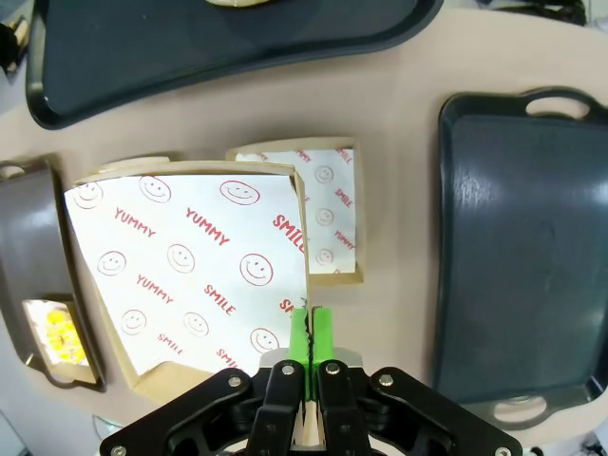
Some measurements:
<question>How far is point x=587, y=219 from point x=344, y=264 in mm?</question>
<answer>291</answer>
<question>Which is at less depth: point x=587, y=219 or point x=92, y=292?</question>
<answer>point x=587, y=219</answer>
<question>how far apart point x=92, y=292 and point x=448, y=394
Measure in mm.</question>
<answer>514</answer>
